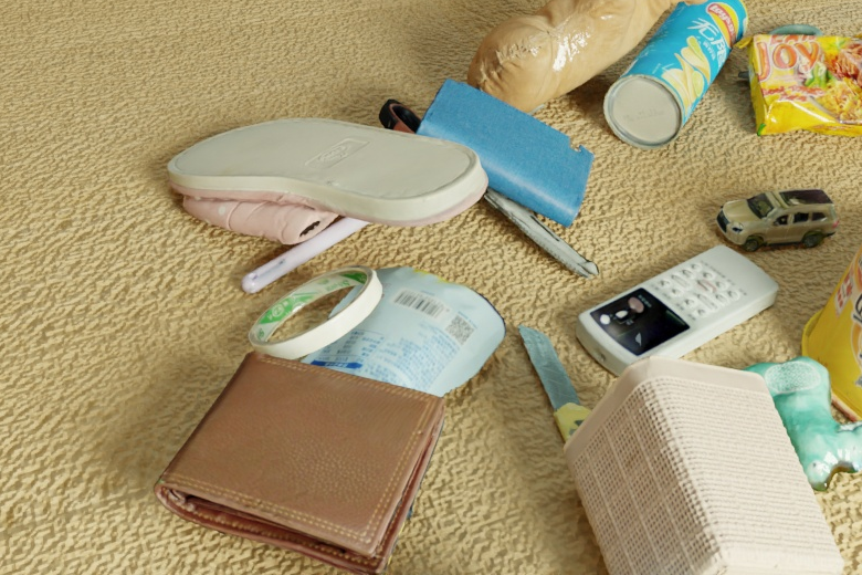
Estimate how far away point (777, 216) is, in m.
0.75
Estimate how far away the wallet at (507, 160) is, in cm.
76.4
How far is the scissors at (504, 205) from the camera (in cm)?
77.0
